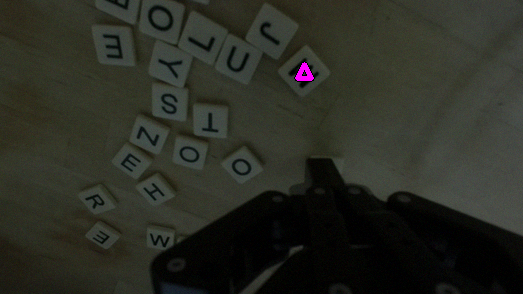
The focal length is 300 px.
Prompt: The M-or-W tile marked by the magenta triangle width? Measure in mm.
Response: 19 millimeters

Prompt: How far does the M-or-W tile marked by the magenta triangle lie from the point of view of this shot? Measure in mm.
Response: 145 millimeters

